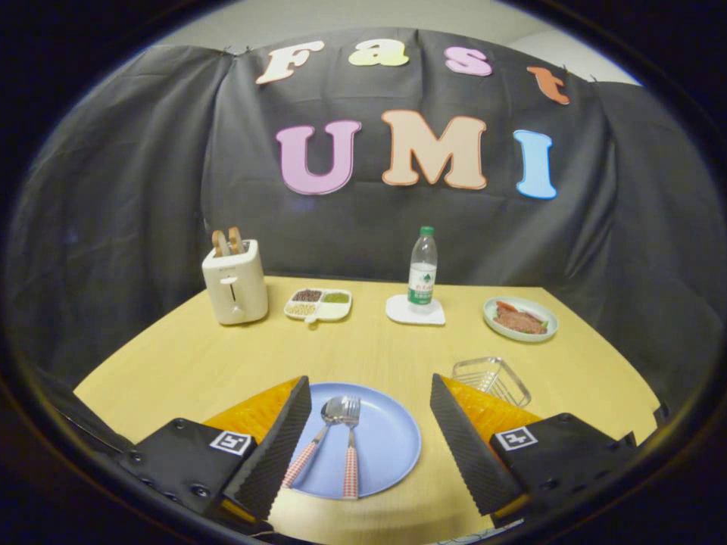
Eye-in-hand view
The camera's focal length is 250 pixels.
**Question:** For this image, is the camera closer to the spoon at 317,441 or not, when compared with the white toaster at 235,284? True or false?
**Answer:** true

**Question:** the fork at 351,446 vs pixel 270,163, which is further away
**Answer:** pixel 270,163

**Question:** please estimate depth for the blue plate at 388,443
**Answer:** 231 mm

**Question:** How much distance separates the camera from pixel 438,269?
**Answer:** 834 mm

**Question:** distance camera pixel 368,155
**Answer:** 742 mm

